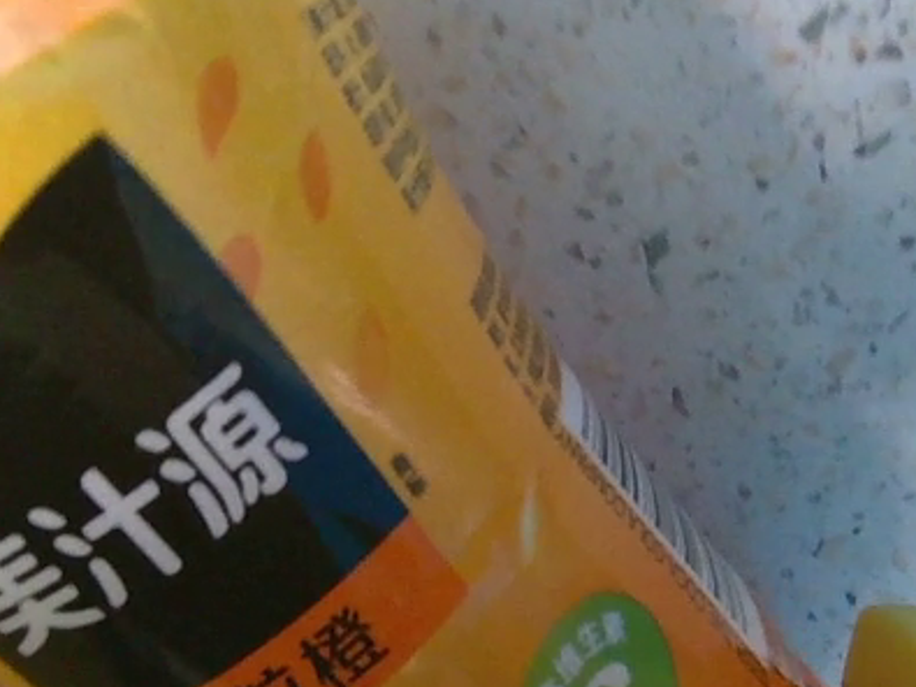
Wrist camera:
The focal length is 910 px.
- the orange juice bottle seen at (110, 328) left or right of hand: left
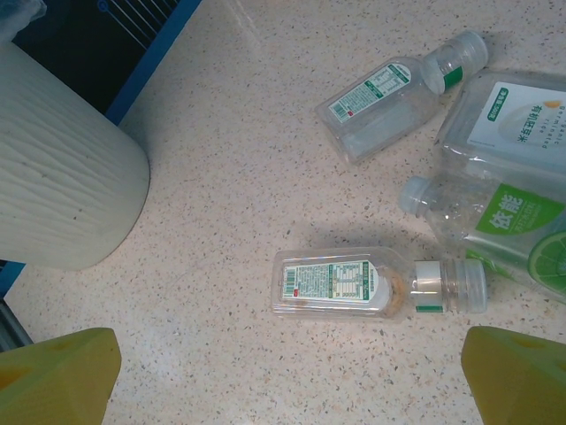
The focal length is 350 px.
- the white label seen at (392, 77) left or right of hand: right
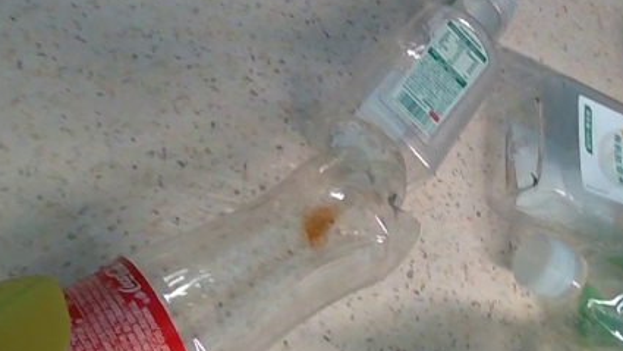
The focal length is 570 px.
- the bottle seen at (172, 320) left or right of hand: left
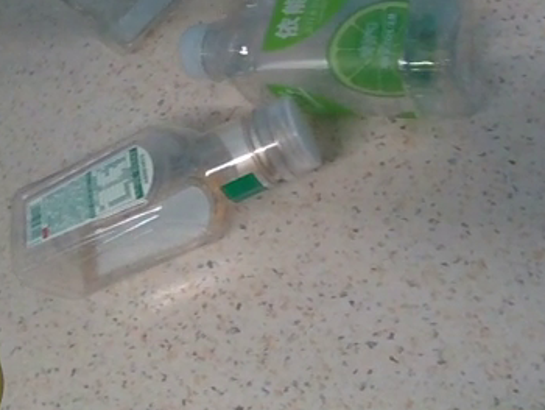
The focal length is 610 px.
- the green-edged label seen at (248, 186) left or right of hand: left
